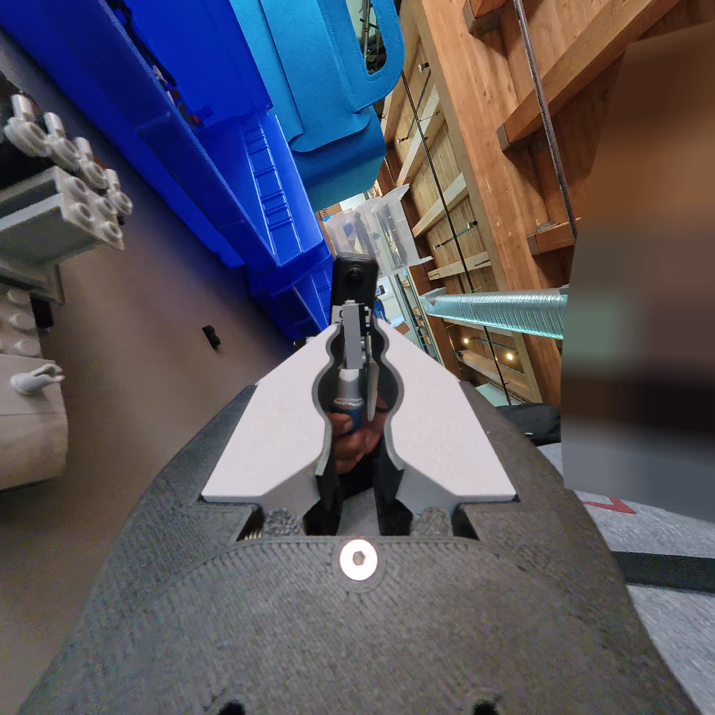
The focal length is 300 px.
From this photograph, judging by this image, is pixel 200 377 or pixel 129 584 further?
pixel 200 377

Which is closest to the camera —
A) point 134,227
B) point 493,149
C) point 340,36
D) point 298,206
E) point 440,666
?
point 440,666

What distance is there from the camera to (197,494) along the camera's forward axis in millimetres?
64

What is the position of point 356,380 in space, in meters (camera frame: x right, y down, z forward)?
(-0.001, 0.020, 0.255)

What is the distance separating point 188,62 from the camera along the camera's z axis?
1.158ft

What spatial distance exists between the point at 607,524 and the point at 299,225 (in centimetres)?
35.5

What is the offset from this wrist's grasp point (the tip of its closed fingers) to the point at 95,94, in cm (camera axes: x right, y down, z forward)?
(-14.3, -12.7, 1.1)

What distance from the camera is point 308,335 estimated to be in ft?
1.35

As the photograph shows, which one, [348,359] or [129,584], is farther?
[348,359]

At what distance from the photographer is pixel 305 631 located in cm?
4.3

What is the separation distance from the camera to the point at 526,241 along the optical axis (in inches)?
143.70

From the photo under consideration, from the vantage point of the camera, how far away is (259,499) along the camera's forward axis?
0.208 feet

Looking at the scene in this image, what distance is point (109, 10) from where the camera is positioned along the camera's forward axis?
14.0cm

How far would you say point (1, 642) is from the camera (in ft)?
0.23

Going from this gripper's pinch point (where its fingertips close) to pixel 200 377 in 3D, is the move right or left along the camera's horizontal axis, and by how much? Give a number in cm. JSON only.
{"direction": "left", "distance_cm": 9.9}

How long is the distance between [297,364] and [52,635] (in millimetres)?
96

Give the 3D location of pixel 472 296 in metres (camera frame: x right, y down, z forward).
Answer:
(1.697, -0.897, 4.444)

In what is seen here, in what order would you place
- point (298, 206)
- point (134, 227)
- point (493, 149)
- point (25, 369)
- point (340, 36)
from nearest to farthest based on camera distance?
point (25, 369), point (134, 227), point (298, 206), point (340, 36), point (493, 149)

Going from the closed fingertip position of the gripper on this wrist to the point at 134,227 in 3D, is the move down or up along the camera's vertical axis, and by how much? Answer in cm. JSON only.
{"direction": "up", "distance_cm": 6.3}

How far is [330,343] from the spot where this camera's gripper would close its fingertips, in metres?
0.04

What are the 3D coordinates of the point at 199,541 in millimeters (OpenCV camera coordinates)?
(-30, 35, 56)

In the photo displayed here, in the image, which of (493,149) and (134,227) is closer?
(134,227)

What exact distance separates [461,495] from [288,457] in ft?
0.13

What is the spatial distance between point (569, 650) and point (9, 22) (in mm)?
287

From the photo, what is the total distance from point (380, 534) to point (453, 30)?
15.673 feet

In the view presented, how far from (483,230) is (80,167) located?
14.461 ft

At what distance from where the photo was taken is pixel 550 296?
2.63 m
